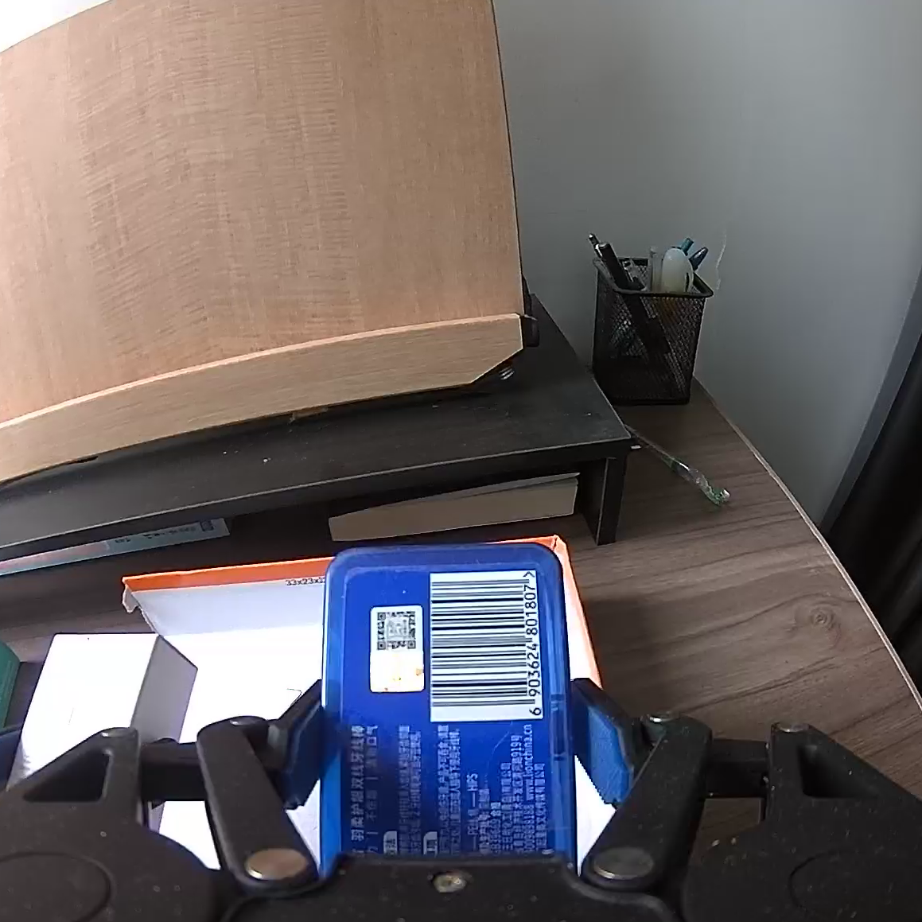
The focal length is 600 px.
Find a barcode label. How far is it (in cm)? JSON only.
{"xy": [484, 618], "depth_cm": 12.4}
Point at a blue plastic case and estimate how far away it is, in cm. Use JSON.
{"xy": [444, 643], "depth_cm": 12.2}
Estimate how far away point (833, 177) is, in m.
0.381
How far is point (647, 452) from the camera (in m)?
0.401
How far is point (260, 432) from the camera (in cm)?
31.5
